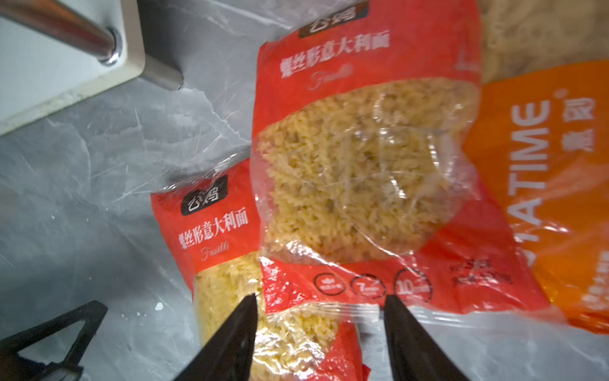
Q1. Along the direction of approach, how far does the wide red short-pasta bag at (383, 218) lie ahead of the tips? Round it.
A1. 5 centimetres

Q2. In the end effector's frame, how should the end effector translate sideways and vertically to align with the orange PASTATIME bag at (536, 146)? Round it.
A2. 12 centimetres right / 5 centimetres up

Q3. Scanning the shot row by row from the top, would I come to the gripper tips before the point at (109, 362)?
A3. yes

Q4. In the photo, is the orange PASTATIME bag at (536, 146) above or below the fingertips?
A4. above

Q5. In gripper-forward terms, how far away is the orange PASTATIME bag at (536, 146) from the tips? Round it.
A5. 5 centimetres

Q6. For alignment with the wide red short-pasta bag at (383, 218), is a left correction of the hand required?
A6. no

